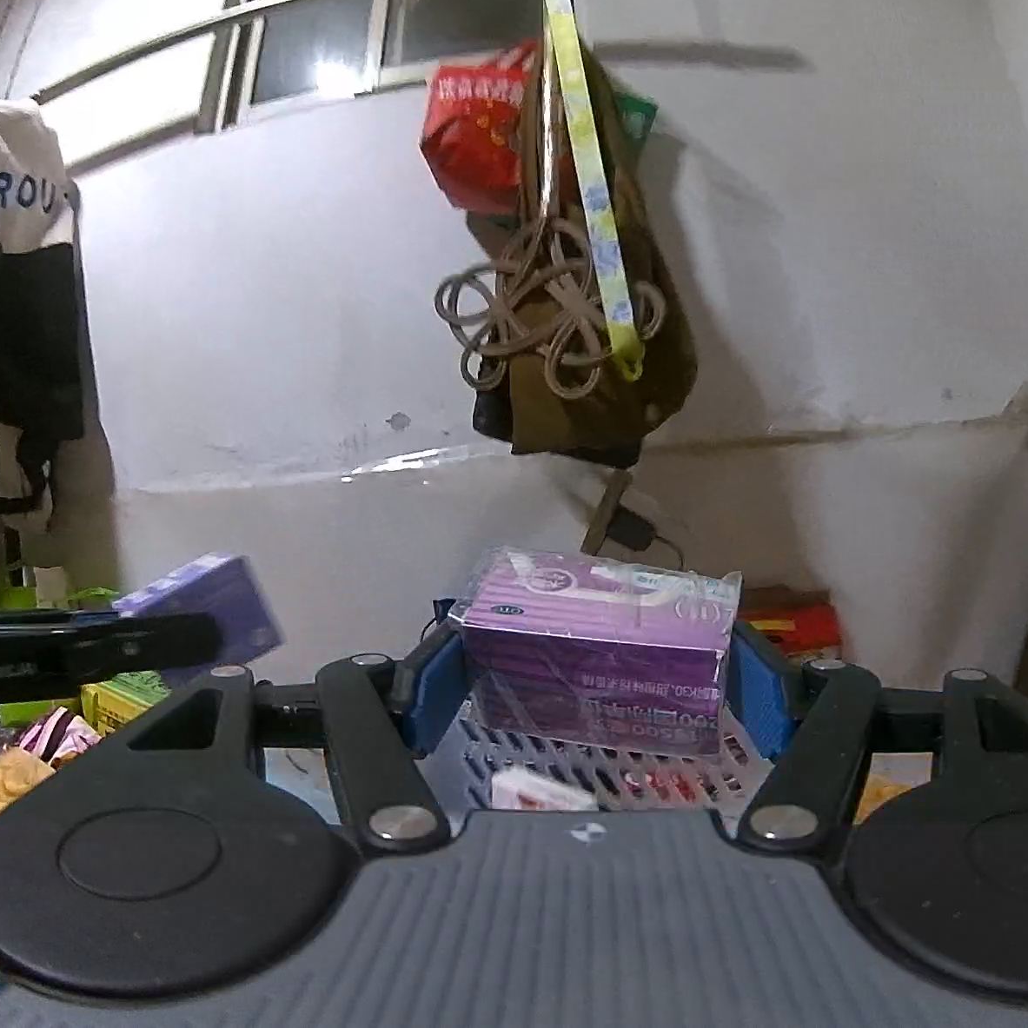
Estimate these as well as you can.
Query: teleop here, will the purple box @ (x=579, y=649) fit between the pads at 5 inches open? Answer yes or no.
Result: Yes.
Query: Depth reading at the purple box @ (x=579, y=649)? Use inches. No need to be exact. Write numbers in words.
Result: Five inches.
